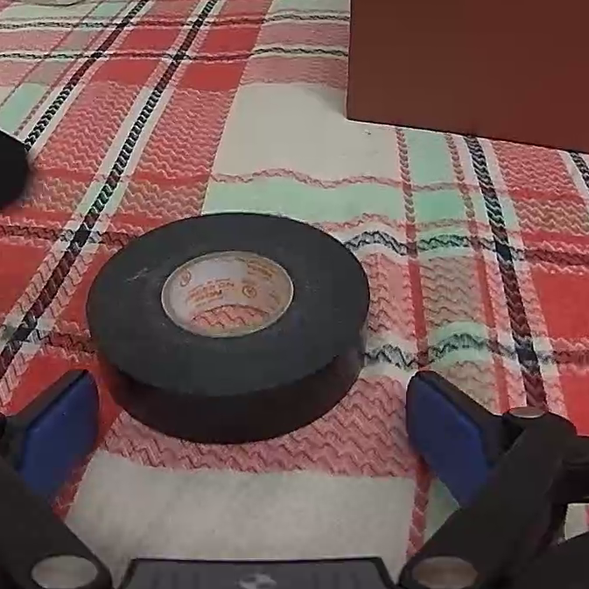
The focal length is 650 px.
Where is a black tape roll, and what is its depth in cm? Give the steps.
Location: (227, 326)
Endpoints: (89, 328), (361, 328)
Size in the image = 361 − 89 = 272 px
Actual size ≈ 6.7 cm
Depth = focal length × actual size / size in the image = 650 × 6.7 / 272 = 16.0 cm
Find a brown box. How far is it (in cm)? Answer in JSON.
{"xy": [547, 2], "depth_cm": 23.3}
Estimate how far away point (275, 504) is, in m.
0.138
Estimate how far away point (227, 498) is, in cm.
14.0
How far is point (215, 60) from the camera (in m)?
0.352
